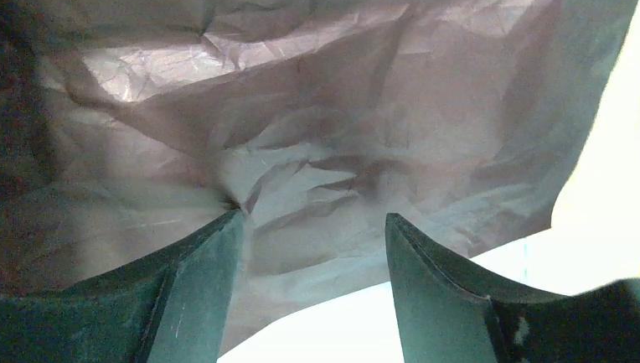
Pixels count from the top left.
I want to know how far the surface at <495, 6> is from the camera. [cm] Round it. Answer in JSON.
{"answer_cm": 13}

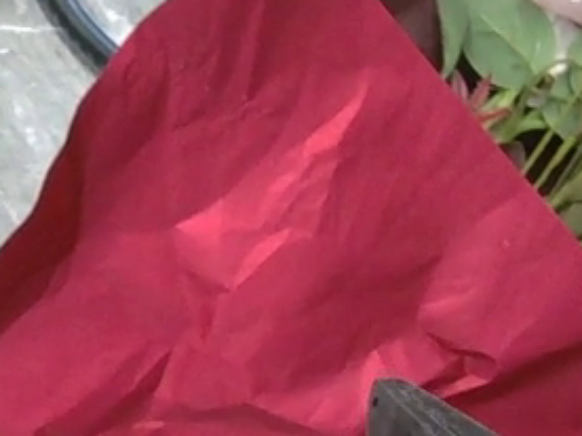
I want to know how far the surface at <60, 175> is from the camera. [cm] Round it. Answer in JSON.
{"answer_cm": 28}

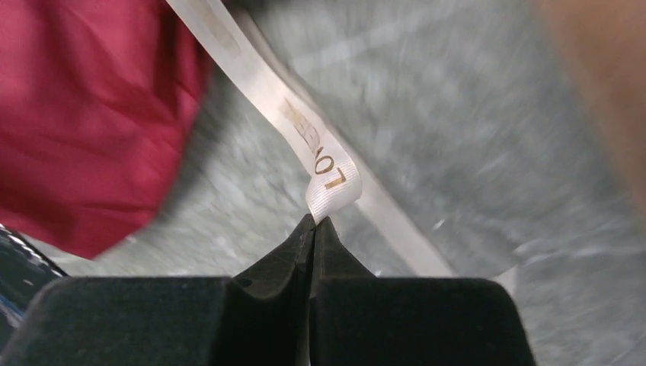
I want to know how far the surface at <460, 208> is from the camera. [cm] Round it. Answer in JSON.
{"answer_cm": 27}

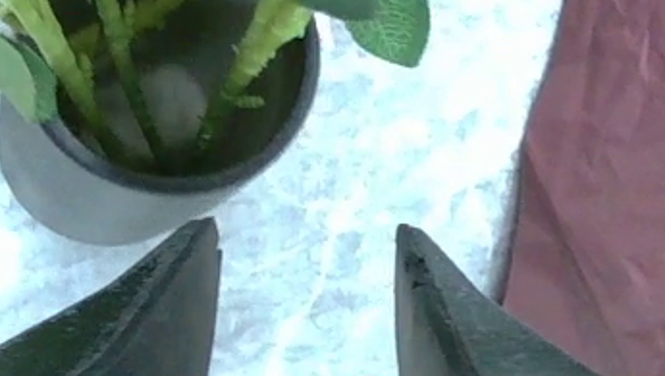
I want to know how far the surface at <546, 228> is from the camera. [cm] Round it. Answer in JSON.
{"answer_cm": 46}

